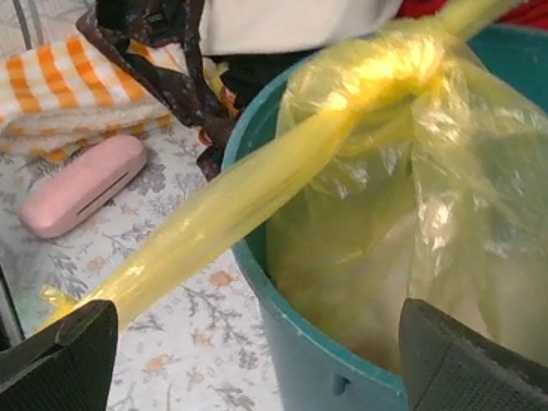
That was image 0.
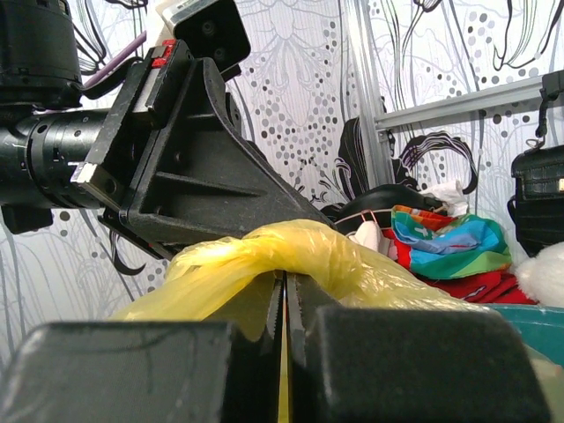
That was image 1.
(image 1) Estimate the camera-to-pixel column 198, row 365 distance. 31 mm
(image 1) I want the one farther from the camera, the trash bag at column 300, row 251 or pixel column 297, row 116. pixel column 297, row 116
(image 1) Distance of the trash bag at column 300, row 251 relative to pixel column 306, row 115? 694 mm
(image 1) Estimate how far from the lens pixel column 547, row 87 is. 460 mm
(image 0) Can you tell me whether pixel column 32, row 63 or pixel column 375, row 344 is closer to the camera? pixel column 375, row 344
